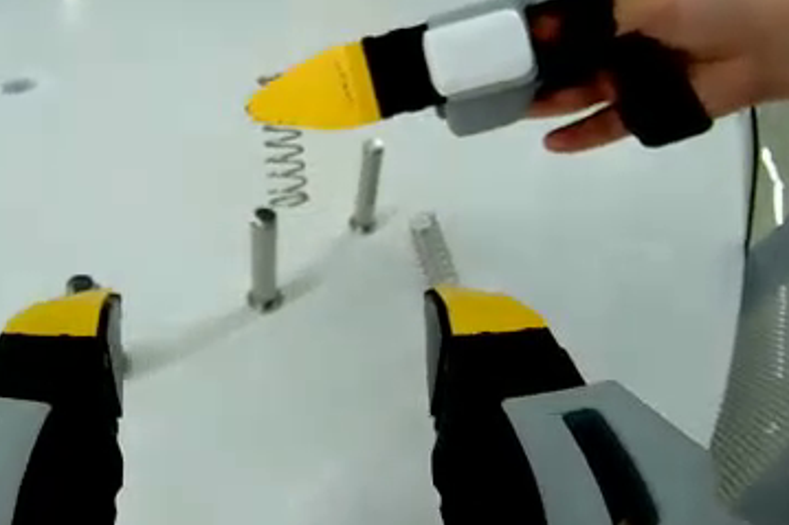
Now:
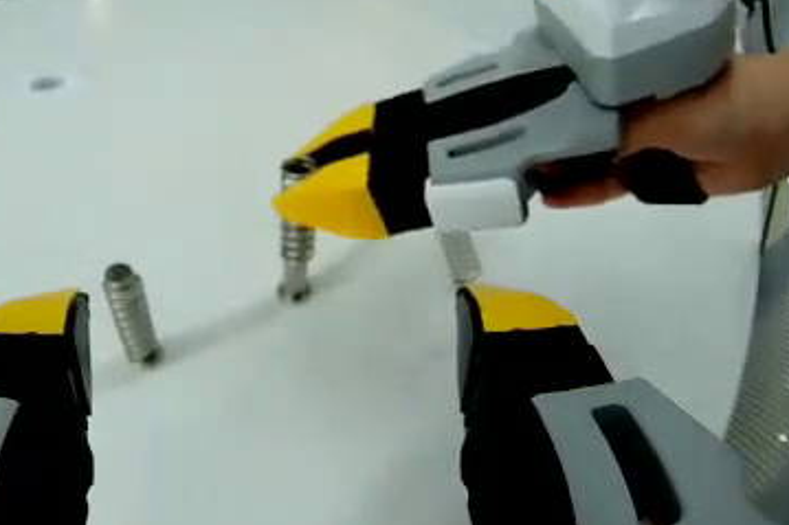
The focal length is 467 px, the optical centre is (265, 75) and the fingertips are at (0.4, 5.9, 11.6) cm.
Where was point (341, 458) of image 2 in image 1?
[312, 464]
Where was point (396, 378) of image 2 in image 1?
[369, 380]
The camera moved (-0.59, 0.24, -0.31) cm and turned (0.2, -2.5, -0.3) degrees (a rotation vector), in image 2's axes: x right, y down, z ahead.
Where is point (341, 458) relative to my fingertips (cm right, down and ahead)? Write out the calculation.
In image 1: (312, 464)
Lens distortion: too large to triangulate
Estimated depth ≈ 13.3 cm
Right of the camera ≈ 2.9 cm
Down from the camera ≈ 14.8 cm
Offset = (right, down, depth) - fingertips = (2.9, 14.8, 13.3) - (0.4, 5.9, 11.6) = (2.5, 8.9, 1.7) cm
Is that point where the fingertips would close? no
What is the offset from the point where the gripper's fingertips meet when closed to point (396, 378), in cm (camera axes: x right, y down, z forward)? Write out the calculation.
In image 1: (369, 380)
Lens distortion: too large to triangulate
Estimated depth ≈ 16.6 cm
Right of the camera ≈ 5.7 cm
Down from the camera ≈ 13.2 cm
Offset = (right, down, depth) - fingertips = (5.7, 13.2, 16.6) - (0.4, 5.9, 11.6) = (5.3, 7.3, 5.0) cm
Is that point where the fingertips would close? no
